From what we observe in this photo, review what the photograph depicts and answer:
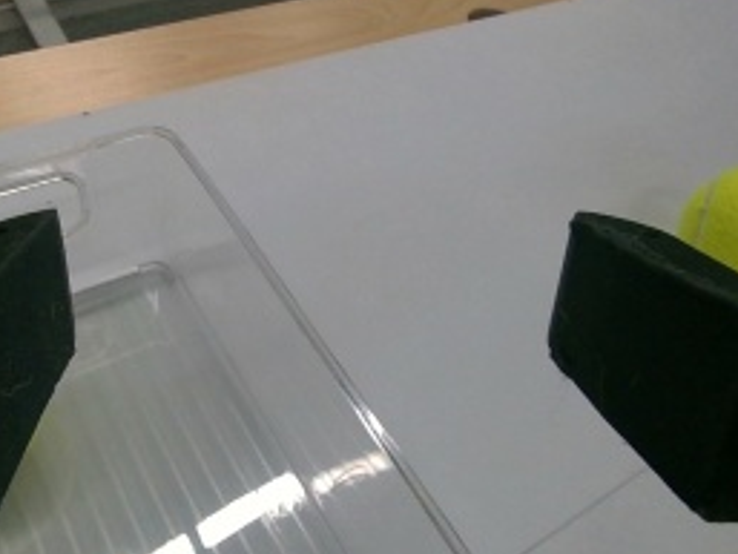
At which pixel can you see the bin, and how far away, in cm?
[162,406], 22.9 cm

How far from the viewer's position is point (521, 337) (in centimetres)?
29.3

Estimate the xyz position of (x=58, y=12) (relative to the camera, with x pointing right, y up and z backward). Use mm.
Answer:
(-781, 671, -1486)

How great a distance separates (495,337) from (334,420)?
9.0 centimetres

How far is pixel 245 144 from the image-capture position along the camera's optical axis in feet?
1.113

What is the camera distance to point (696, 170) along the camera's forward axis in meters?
0.418

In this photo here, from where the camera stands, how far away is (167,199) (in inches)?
10.74

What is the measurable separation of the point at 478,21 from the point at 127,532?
0.427 metres

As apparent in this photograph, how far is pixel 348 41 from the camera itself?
475 mm

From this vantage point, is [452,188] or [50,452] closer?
[50,452]

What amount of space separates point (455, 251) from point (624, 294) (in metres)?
0.228

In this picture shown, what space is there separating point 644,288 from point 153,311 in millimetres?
213

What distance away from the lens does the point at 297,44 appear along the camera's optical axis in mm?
457

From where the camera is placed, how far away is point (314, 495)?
22.1 centimetres

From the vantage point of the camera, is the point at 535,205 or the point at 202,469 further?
the point at 535,205

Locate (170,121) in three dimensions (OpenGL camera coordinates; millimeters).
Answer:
(-112, 88, -342)

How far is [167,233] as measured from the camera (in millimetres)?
282

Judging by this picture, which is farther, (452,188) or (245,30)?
(245,30)
